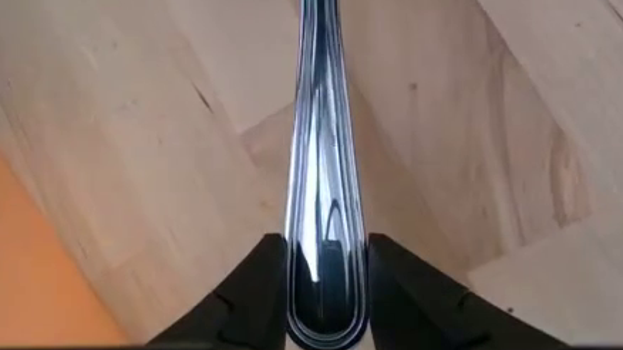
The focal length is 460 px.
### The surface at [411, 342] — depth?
0.074 metres

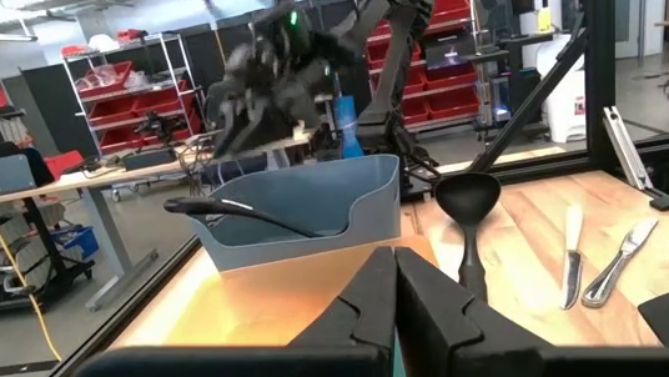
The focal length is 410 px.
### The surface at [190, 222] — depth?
0.529 metres

